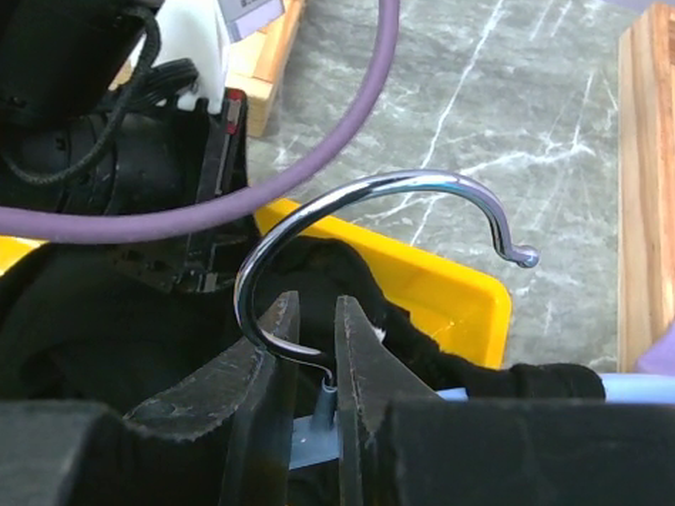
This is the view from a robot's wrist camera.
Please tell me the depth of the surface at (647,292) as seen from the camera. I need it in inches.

16.8in

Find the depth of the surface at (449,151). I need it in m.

0.472m

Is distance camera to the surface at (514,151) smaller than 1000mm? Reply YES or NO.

YES

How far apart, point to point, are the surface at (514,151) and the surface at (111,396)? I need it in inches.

14.7in

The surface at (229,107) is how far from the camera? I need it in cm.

24.8cm

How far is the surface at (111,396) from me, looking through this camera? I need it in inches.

11.7in

